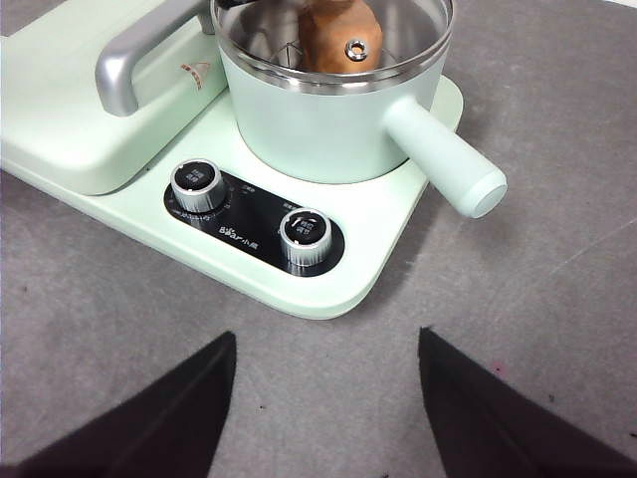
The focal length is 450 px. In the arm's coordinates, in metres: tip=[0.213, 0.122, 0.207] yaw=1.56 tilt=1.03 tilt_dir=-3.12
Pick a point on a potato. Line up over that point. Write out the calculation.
Potato: at (337, 37)
Spot straight below the gripper: below the picture
Error right in the picture ≈ 0.004 m
Error up in the picture ≈ 0.228 m
Picture right, in the arm's axes = (cos(yaw), sin(yaw)) = (cos(1.56), sin(1.56)) = (0.011, 1.000)
Picture up, in the arm's axes = (-sin(yaw), cos(yaw)) = (-1.000, 0.011)
Move = error right × picture right + error up × picture up = 0.004 × (0.011, 1.000) + 0.228 × (-1.000, 0.011) = (-0.228, 0.007) m
Goal = tip + move = (0.213, 0.122) + (-0.228, 0.007) = (-0.015, 0.129) m
Distance to move = √((-0.228)² + 0.007²) = 0.228 m
Lined up to begin with (within 0.02 m)? 0.228 ≥ 0.02, so no
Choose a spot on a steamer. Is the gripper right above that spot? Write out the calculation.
Steamer: at (329, 119)
Spot straight below the gripper: below the picture
Error right in the picture ≈ -0.002 m
Error up in the picture ≈ 0.175 m
Picture right, in the arm's axes = (cos(yaw), sin(yaw)) = (cos(1.56), sin(1.56)) = (0.011, 1.000)
Picture up, in the arm's axes = (-sin(yaw), cos(yaw)) = (-1.000, 0.011)
Move = error right × picture right + error up × picture up = -0.002 × (0.011, 1.000) + 0.175 × (-1.000, 0.011) = (-0.175, 0.000) m
Goal = tip + move = (0.213, 0.122) + (-0.175, 0.000) = (0.038, 0.122) m
Distance to move = √((-0.175)² + 0.000²) = 0.175 m
Lined up (within 0.02 m)? 0.175 ≥ 0.02, so no
